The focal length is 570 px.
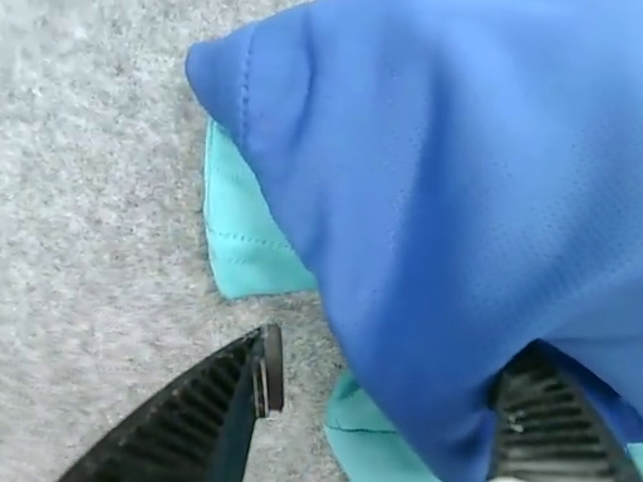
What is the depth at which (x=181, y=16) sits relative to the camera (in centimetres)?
16.5

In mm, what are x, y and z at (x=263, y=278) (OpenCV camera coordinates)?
(-17, 11, 164)

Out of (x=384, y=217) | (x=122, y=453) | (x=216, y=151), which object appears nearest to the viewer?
(x=122, y=453)

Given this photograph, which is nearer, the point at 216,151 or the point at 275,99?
the point at 275,99

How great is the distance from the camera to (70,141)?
169 mm

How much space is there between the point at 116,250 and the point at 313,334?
0.219 ft

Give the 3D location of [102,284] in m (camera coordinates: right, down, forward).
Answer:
(-0.068, 0.013, 0.177)

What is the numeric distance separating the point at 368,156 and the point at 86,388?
12.6 centimetres

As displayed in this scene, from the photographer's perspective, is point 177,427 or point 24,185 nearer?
point 177,427

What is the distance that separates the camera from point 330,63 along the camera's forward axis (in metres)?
0.12

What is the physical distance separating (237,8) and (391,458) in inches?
5.73

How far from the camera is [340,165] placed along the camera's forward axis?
0.385ft

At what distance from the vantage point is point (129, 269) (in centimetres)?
17.7

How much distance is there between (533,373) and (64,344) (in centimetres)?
14.1

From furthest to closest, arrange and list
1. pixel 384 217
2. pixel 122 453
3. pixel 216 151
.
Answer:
pixel 216 151 → pixel 384 217 → pixel 122 453

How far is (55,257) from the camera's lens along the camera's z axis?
0.573 feet

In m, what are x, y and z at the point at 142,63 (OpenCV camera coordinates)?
(-0.053, -0.052, 0.167)

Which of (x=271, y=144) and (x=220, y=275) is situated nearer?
(x=271, y=144)

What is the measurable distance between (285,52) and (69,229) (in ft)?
0.31

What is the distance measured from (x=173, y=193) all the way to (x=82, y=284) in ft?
0.13

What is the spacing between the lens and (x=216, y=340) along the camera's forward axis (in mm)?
182

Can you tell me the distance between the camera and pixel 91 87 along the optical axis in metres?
0.17

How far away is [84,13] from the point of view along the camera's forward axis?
0.534 ft
